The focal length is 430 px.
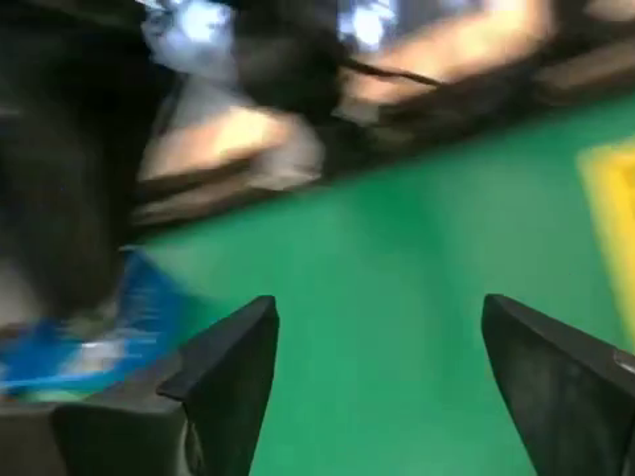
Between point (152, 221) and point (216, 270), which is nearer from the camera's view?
point (216, 270)

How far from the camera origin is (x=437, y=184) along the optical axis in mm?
298

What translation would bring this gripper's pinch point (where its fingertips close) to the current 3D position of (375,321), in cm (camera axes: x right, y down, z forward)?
(2.0, 3.2, 15.7)

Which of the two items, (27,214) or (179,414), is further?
(27,214)

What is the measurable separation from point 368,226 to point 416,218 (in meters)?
0.036

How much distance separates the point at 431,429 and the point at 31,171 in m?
0.206

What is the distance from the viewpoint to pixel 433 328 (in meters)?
0.243

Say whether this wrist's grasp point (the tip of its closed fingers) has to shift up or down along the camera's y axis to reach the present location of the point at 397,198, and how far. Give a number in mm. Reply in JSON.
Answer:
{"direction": "up", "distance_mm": 48}

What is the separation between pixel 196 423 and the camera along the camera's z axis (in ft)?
0.207

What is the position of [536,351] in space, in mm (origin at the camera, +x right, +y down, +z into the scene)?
(42, 22, 79)

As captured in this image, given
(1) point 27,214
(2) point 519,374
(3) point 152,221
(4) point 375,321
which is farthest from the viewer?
(3) point 152,221

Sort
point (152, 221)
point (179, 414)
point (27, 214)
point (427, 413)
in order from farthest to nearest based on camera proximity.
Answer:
point (152, 221) → point (427, 413) → point (27, 214) → point (179, 414)

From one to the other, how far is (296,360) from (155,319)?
0.518 feet

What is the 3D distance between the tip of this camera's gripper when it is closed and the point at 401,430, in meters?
0.143

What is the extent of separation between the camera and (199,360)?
72mm

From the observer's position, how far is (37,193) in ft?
0.484

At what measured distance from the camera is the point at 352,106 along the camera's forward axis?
1.114ft

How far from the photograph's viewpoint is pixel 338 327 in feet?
0.912

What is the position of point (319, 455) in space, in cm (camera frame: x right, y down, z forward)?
(0.1, 12.2, 23.9)

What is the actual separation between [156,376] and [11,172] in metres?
0.114

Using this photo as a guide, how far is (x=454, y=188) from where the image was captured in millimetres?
288

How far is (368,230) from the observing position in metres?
0.308

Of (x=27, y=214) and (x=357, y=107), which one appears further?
(x=357, y=107)

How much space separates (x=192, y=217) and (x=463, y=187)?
0.882 ft

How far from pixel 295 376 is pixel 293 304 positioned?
53mm

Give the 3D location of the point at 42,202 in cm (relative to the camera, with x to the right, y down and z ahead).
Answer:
(-9.2, -1.2, 14.8)

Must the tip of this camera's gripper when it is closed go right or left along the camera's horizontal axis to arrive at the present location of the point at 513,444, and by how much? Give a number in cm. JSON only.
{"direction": "right", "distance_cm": 7.5}
